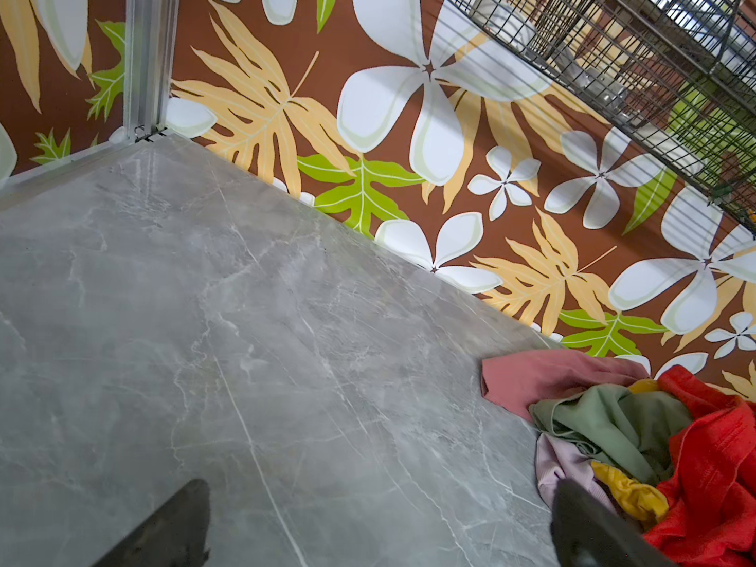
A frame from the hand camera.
Relative to the gripper, the pale lilac cloth @ (561, 461) is on the right.
Measured sideways from the fingers, the position of the green cloth @ (619, 425) is 27.0 cm to the right.
The forward offset of the green cloth @ (619, 425) from the gripper's fingertips along the gripper's axis is 22.2 cm.
